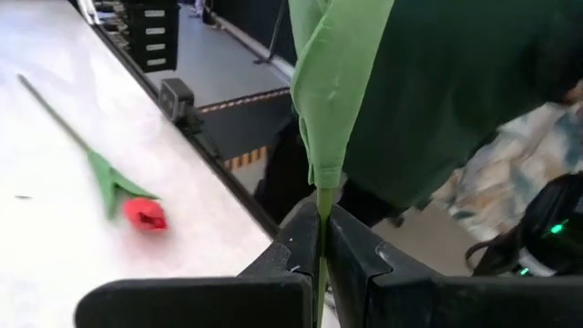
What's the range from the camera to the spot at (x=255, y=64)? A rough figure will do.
2.5 m

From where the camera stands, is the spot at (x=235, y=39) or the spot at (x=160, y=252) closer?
the spot at (x=160, y=252)

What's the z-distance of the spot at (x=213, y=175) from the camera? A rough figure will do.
0.4 m

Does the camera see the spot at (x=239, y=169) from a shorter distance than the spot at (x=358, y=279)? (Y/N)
N

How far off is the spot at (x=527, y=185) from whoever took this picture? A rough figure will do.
1.7 m

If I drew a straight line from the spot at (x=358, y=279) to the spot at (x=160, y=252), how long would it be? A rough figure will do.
0.3 m

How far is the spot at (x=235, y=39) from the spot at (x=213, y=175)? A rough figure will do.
2.7 m

